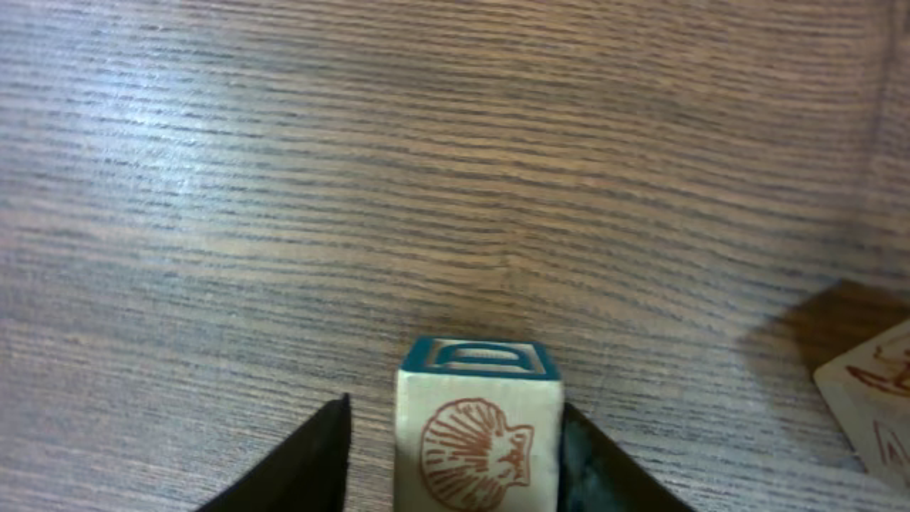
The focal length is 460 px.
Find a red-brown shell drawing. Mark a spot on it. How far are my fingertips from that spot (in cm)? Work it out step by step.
Where the fingertips would meet: pixel (449, 424), depth ≈ 9.5 cm
Red-brown shell drawing: pixel (475, 450), depth ≈ 7.9 cm
Forward = object depth - fingertip depth = 7.9 - 9.5 = -1.6 cm
Right of the fingertips ≈ 0.4 cm
Down from the fingertips ≈ -0.1 cm
Distance = sqrt(forward^2 + right^2 + down^2) = sqrt((-1.6)^2 + 0.4^2 + (-0.1)^2) = 1.7 cm
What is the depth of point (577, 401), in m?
0.109
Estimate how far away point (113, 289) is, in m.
0.115
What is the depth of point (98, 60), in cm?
11.2
